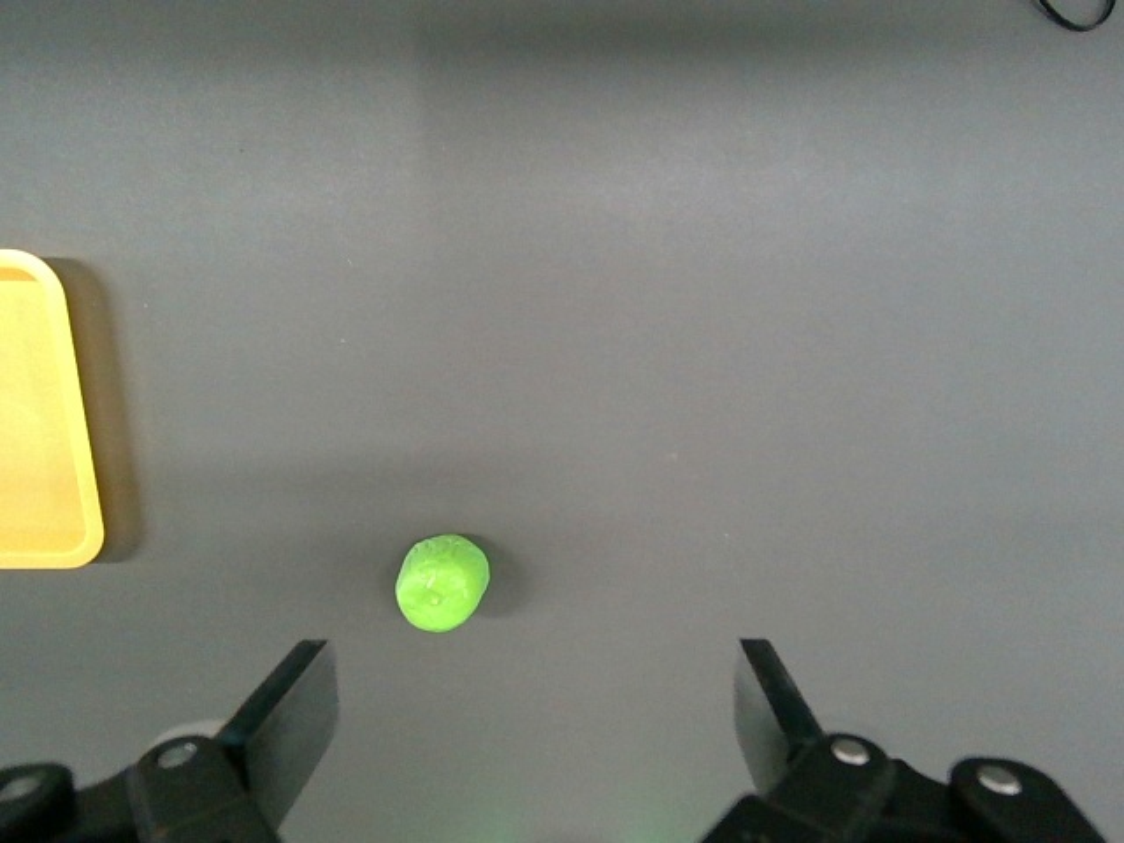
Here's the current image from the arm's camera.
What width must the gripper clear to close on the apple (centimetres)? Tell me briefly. Looks like 7.1 cm.
